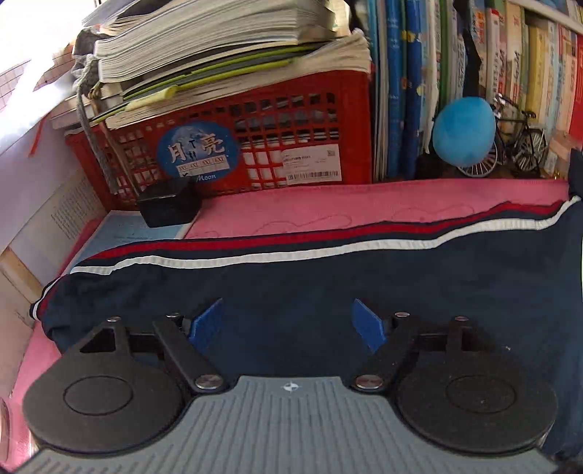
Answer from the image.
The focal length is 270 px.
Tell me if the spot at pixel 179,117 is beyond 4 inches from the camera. Yes.
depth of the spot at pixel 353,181 10.4 inches.
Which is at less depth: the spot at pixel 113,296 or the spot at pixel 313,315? The spot at pixel 313,315.
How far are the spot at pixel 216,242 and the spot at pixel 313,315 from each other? 4.0 inches.
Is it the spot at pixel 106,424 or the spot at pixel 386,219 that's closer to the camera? The spot at pixel 106,424.
